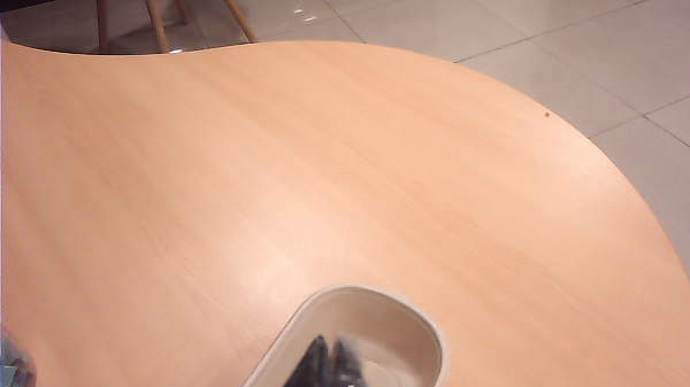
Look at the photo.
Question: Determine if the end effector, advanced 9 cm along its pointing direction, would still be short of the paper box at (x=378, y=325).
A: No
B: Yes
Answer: B

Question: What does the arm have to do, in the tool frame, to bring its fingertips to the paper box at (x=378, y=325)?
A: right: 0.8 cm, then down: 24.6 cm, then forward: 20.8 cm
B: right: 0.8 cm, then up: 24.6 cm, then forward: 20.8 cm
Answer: A

